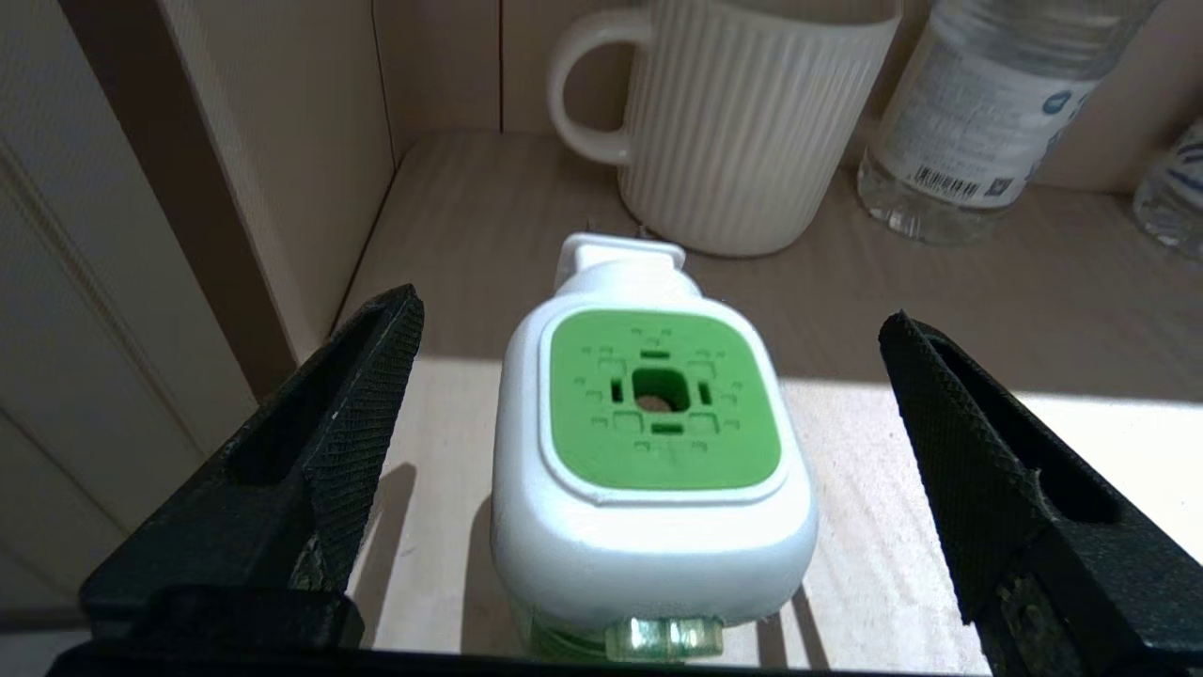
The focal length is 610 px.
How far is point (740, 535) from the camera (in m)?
0.08
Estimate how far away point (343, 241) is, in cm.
20.2
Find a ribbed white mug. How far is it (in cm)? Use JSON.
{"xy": [754, 73], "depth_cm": 19.7}
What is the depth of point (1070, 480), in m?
0.08
